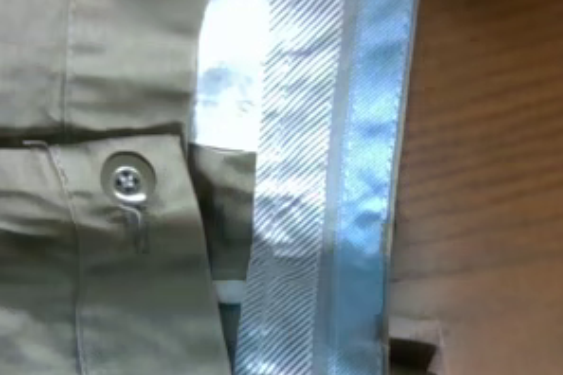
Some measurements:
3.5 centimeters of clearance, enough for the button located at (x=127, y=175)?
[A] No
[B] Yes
[B]
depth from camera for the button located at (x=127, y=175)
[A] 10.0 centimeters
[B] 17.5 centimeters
[B]
